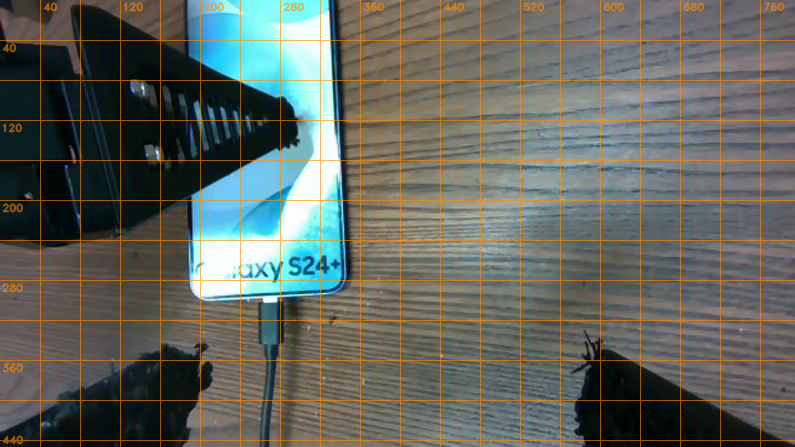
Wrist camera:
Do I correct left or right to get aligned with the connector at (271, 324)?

left

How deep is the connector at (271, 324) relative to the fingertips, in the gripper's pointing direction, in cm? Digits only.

9.2

